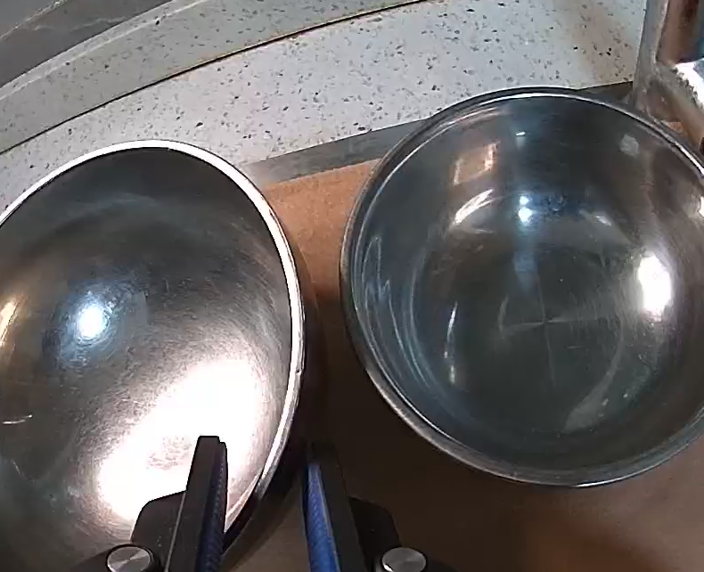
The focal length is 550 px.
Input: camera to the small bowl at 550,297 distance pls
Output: 165 millimeters, roughly.
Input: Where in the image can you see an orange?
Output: I can't see the orange here.
